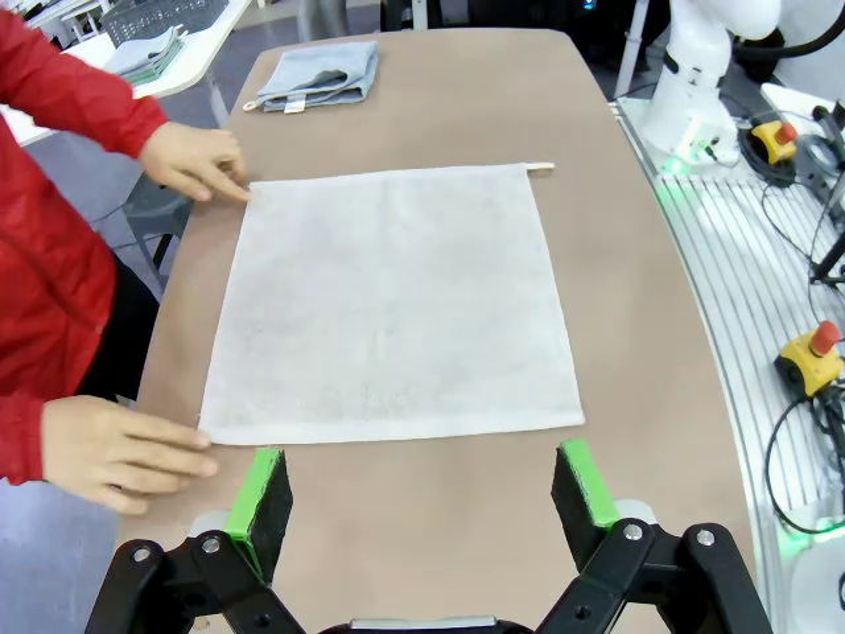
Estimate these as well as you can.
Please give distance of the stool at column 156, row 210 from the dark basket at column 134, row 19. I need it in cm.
About 56.4 cm.

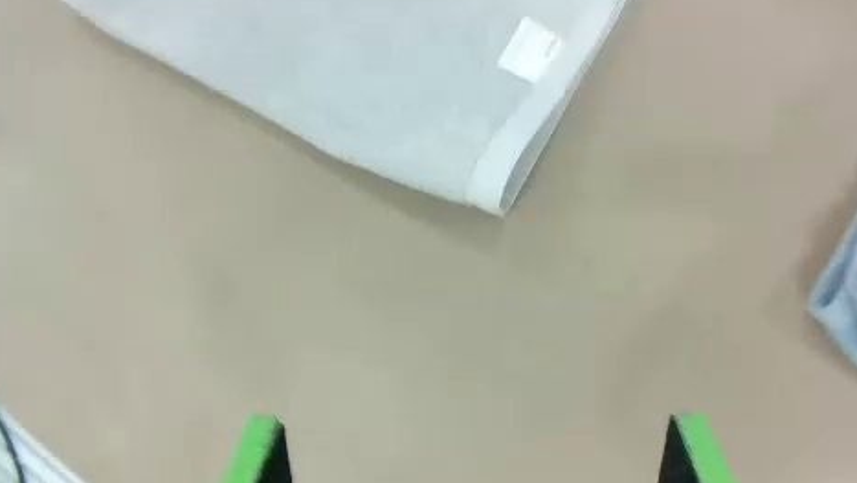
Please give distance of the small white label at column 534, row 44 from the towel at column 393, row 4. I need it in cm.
About 8.7 cm.

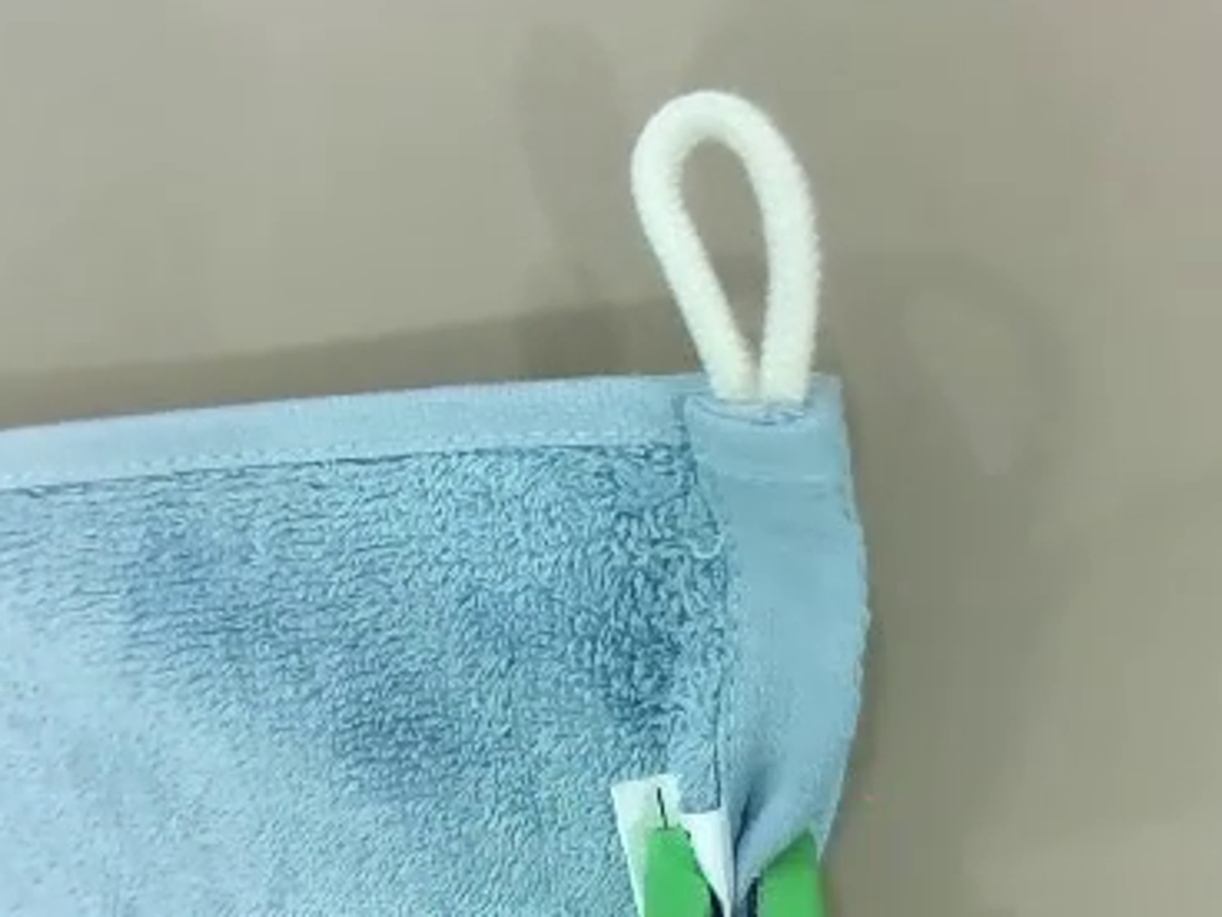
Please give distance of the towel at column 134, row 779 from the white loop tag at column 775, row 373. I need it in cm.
About 9.7 cm.

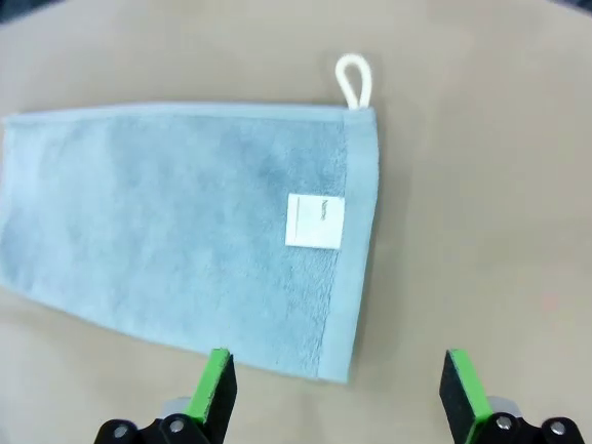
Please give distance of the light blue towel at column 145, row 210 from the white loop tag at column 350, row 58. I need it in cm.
About 17.4 cm.

